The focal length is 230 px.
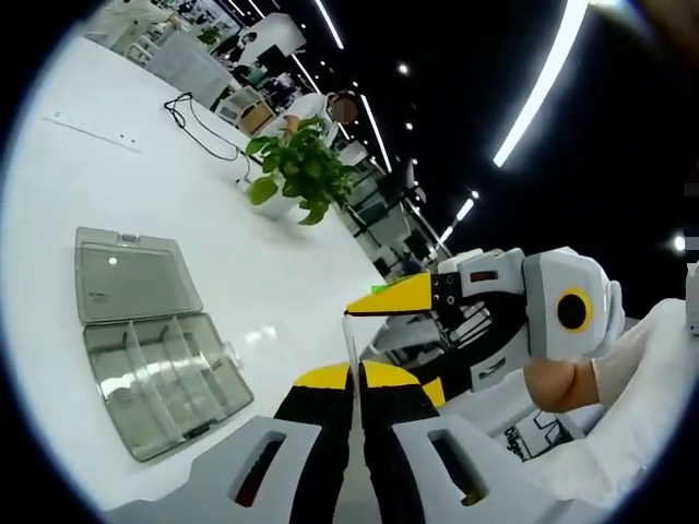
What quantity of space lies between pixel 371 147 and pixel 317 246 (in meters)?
5.256

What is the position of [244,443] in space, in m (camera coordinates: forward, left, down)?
(0.043, 0.031, 0.051)

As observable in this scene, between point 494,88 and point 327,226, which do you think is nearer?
point 327,226

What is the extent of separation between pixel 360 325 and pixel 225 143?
0.839 meters

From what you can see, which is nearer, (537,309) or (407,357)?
(537,309)

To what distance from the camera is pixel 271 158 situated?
1.788 ft

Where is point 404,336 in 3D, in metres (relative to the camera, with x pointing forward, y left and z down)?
(1.334, -0.305, 0.466)

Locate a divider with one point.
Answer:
(352, 354)

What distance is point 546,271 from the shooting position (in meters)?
0.109

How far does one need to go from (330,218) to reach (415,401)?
148.0 centimetres

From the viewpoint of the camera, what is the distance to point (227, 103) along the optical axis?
1.825 m

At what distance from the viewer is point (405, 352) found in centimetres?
280.3

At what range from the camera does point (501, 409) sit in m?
1.432

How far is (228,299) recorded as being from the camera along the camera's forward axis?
32.4cm

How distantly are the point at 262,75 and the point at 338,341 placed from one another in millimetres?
3847

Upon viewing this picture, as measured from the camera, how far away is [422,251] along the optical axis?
16.650 feet

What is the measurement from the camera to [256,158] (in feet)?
2.900

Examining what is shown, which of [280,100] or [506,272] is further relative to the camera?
[280,100]
